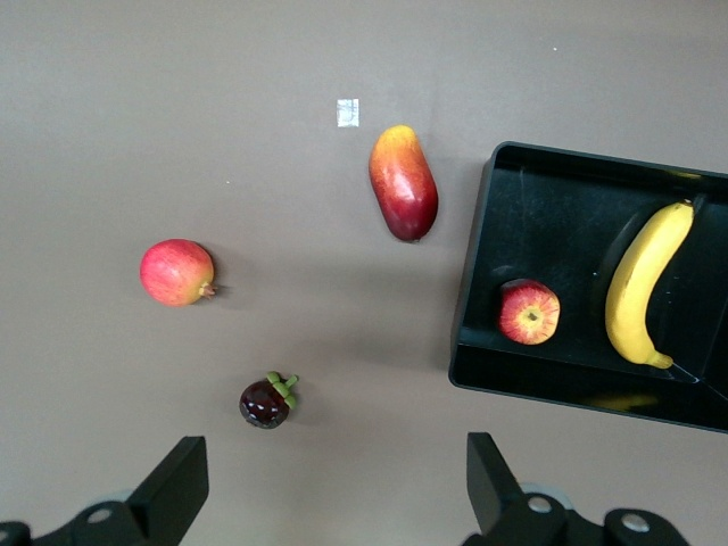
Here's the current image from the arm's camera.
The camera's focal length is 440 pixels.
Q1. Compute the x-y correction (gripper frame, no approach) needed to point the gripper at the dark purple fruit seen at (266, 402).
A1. left: 11.0 cm; down: 11.6 cm

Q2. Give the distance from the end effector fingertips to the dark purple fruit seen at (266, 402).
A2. 38.5 cm

